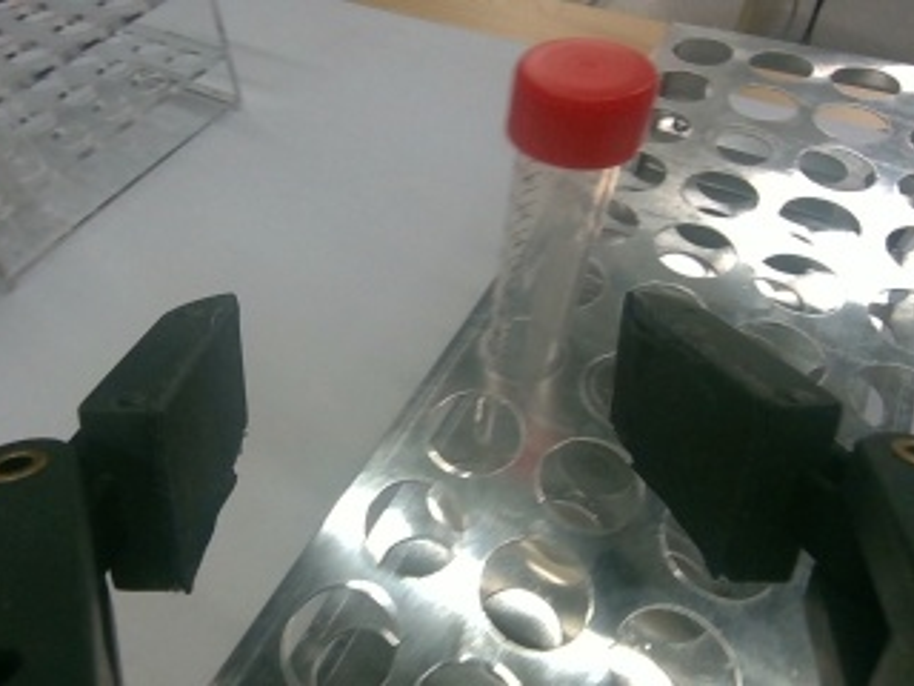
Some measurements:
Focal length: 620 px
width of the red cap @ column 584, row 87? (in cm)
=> 1.9 cm.
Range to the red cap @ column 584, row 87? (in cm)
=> 8.7 cm.
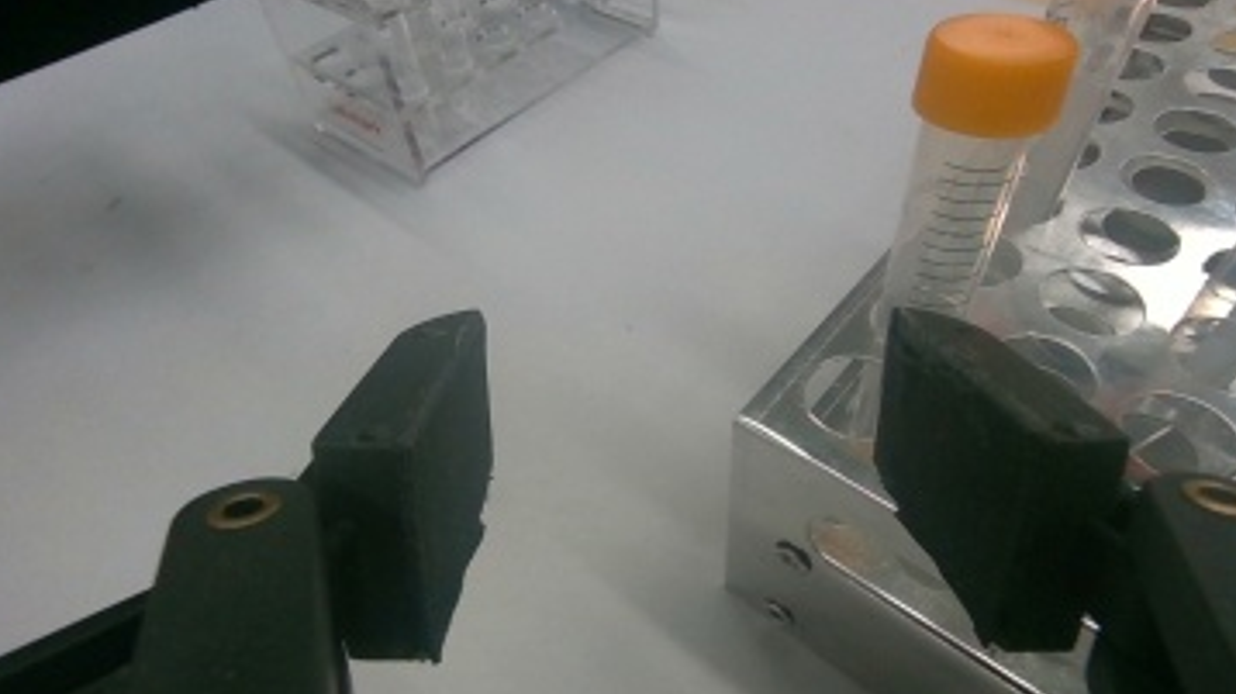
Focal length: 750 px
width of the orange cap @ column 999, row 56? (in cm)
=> 2.0 cm.
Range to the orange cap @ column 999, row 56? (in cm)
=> 10.3 cm.
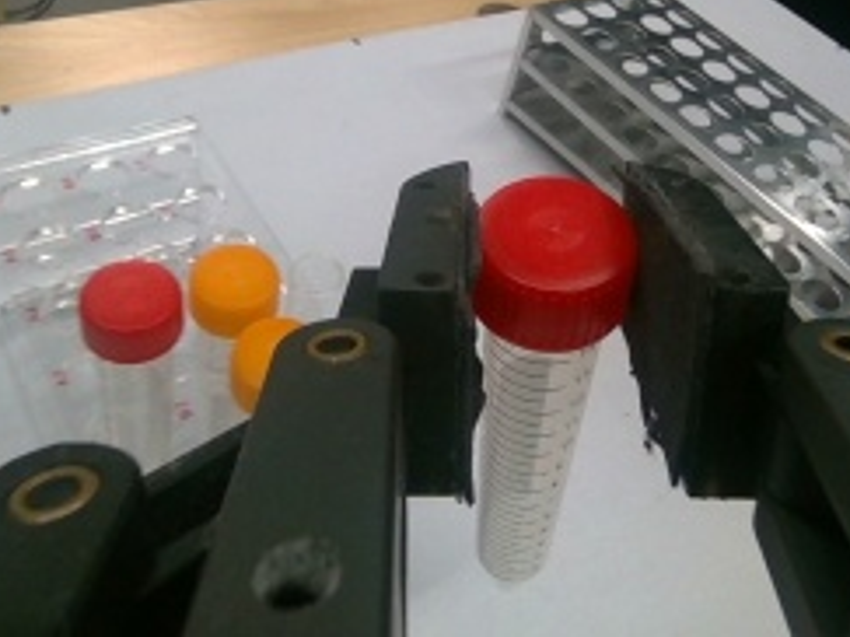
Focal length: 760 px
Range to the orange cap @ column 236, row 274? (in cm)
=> 17.7 cm.
